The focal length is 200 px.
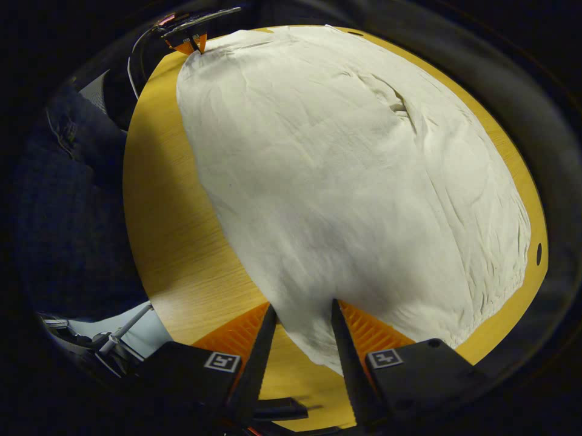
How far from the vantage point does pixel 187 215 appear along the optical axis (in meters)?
0.143

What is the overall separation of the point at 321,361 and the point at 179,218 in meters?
0.182

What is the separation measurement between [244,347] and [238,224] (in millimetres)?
96

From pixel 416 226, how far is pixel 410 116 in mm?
141

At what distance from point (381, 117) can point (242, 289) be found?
218 millimetres

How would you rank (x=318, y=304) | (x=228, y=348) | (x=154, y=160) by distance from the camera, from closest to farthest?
(x=228, y=348)
(x=318, y=304)
(x=154, y=160)

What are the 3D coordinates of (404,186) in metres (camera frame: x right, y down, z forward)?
(0.095, -0.030, 0.140)

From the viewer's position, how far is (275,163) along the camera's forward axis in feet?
0.478

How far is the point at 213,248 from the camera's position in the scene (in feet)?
0.455

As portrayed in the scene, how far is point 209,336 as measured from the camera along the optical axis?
78mm

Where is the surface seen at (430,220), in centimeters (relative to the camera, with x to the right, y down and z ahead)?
(11.9, 0.1, 13.4)

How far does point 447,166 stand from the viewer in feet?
0.474

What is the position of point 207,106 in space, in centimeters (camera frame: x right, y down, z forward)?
(-9.2, -13.6, 16.2)

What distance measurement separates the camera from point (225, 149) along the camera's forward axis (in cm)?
15.0

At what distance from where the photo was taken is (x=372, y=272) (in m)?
0.129

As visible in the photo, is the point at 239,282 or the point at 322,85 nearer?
the point at 239,282

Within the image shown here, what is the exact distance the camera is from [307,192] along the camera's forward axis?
141 millimetres

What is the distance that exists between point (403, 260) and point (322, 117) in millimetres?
156

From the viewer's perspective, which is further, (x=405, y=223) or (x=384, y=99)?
(x=384, y=99)

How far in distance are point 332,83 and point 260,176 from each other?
0.509 ft

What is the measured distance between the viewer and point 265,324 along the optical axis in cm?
10.3

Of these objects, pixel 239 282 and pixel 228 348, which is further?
pixel 239 282

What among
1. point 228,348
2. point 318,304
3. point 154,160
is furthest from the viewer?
point 154,160
